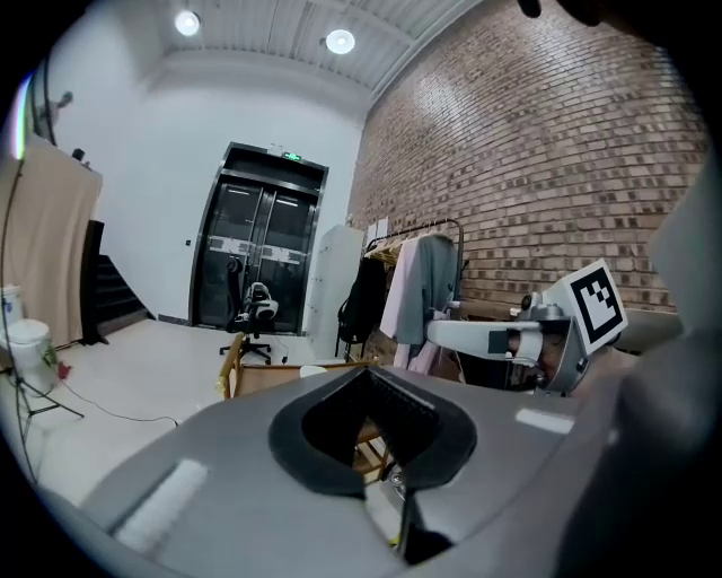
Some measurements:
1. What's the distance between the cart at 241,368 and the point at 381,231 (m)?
1.85m.
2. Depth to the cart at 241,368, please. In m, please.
0.58m.
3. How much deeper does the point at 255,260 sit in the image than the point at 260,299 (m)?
0.66m.
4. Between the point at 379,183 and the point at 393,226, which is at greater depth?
The point at 379,183.
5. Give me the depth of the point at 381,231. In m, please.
1.97m.
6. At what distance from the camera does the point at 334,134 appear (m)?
2.93m.
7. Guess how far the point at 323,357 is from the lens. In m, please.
2.18m.
